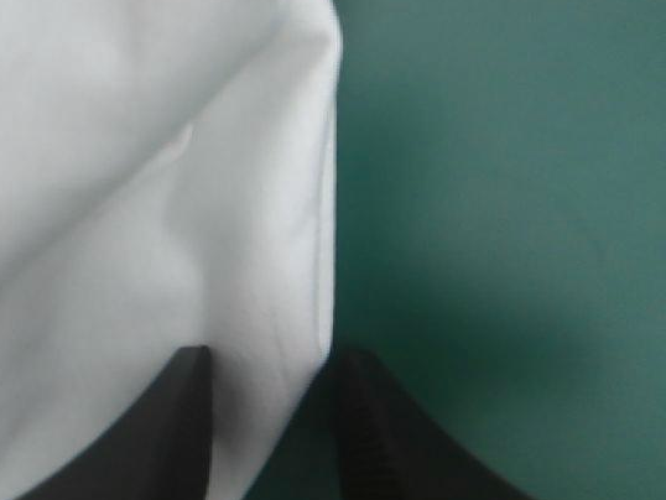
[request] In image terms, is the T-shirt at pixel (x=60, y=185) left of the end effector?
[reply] yes
